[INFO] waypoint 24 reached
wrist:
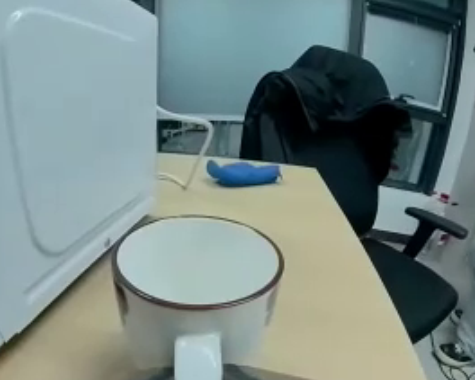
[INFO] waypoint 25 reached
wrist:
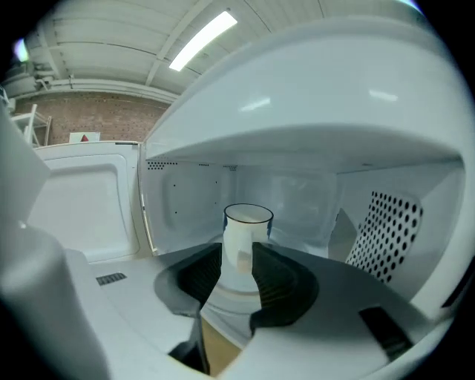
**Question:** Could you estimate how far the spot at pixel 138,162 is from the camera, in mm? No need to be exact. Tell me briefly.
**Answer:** 162 mm, roughly.

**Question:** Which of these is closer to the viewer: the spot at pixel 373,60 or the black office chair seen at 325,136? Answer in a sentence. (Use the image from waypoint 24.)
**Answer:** The black office chair seen at 325,136 is in front.

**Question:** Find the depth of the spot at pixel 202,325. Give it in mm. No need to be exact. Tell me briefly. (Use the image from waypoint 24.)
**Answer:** 94 mm.

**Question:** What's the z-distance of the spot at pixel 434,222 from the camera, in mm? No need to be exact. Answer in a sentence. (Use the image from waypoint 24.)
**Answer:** Its depth is about 872 mm.

